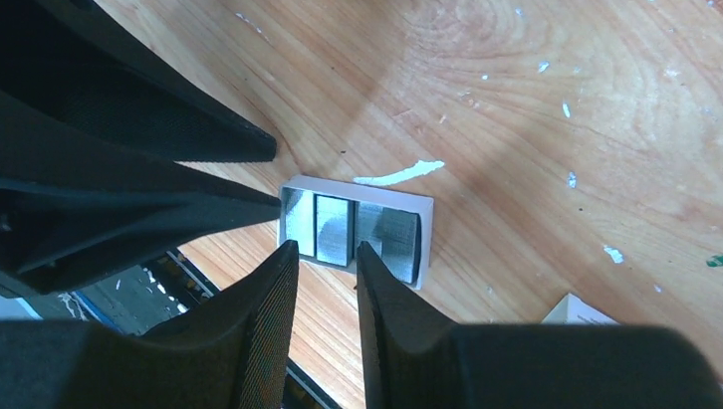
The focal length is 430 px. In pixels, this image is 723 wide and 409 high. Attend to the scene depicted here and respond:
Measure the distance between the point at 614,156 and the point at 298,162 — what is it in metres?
0.106

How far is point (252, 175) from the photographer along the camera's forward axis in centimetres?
17.8

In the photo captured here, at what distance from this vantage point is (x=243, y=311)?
8.3cm

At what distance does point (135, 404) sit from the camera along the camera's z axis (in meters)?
0.041

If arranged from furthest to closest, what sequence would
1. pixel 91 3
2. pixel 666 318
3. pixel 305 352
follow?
pixel 305 352, pixel 666 318, pixel 91 3

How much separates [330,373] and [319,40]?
0.145 meters

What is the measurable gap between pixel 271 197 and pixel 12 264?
75mm

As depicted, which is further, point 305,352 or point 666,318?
point 305,352

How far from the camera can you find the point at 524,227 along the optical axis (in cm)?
14.1

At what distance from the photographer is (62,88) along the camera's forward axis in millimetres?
113

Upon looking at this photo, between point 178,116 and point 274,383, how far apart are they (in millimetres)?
86

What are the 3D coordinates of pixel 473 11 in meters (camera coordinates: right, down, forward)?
(0.033, -0.056, 0.124)

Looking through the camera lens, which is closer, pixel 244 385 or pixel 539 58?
pixel 244 385

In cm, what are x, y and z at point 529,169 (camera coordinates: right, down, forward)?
(5.2, -1.1, 13.4)

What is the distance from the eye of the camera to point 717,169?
0.379ft

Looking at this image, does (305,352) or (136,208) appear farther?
(305,352)

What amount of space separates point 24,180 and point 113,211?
0.137 ft

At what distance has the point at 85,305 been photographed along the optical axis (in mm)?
261

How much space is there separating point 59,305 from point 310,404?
0.596 feet

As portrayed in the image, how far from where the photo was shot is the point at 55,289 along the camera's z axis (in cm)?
12.8

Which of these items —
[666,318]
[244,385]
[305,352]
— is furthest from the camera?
[305,352]

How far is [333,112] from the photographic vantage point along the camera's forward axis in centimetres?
15.3

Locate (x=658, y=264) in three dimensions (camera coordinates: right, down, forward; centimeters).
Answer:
(8.7, 1.7, 12.9)
